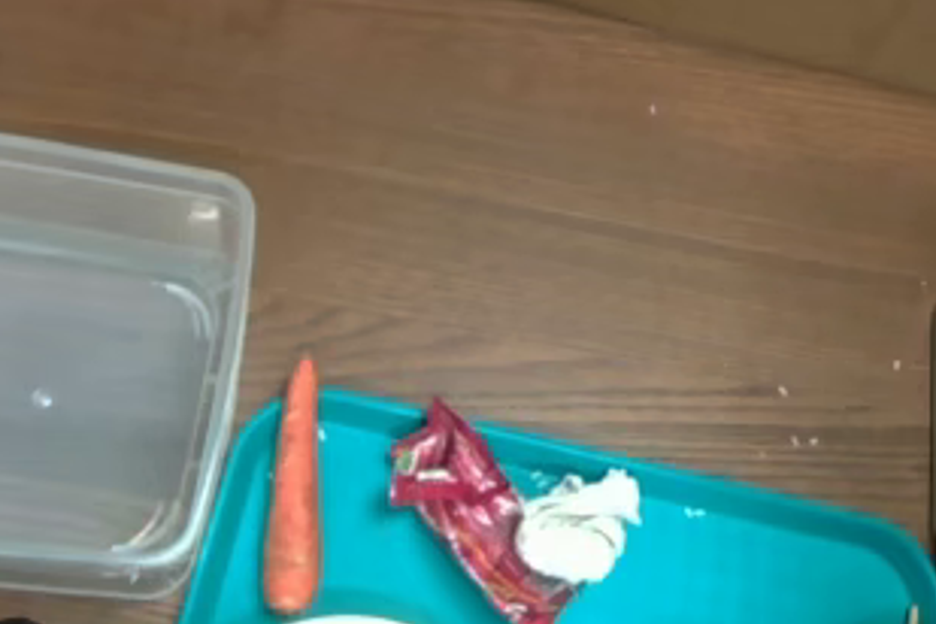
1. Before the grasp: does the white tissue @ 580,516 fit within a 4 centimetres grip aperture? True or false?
false
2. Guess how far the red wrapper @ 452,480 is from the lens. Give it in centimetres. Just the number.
51
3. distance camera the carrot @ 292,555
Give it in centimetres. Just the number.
48
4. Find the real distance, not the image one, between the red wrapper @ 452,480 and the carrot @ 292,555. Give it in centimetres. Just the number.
9
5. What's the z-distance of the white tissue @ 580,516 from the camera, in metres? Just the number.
0.52
